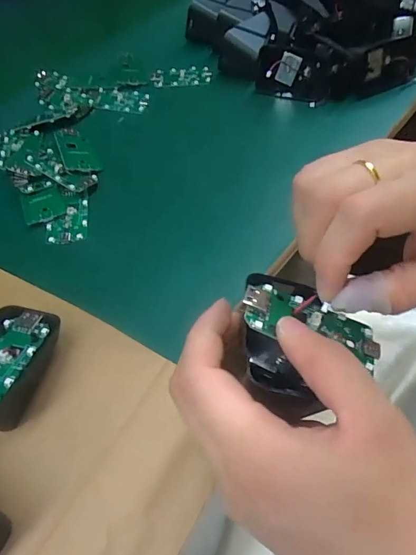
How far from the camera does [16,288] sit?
0.950 ft

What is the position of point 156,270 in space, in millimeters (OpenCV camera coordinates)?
(-37, -5, 299)

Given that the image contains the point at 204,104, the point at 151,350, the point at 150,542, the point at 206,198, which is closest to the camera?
the point at 150,542

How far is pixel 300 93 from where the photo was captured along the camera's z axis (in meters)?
0.416

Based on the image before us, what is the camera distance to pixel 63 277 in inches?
11.67

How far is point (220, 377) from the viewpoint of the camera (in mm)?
149

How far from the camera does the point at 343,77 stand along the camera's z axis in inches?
15.79

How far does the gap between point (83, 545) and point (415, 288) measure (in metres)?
0.199

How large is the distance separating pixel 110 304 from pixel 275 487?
18.3 cm

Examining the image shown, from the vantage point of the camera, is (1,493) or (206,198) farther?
(206,198)

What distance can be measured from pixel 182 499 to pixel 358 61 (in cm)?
39.7

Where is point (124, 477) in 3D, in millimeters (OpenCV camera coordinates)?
(-44, 105, 216)

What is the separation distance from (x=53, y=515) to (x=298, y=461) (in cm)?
14.8

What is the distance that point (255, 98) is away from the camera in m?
0.419

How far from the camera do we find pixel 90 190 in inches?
13.49

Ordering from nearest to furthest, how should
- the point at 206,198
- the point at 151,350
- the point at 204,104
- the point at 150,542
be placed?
the point at 150,542 < the point at 151,350 < the point at 206,198 < the point at 204,104

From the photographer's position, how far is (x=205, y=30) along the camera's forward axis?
0.462 meters

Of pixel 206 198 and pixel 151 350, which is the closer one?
pixel 151 350

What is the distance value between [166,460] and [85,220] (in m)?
0.193

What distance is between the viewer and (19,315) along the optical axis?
9.94 inches

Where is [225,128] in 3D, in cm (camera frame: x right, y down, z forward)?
(1.7, -14.3, 39.7)

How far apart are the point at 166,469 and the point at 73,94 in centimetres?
37.4

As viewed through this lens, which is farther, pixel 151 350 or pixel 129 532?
pixel 151 350
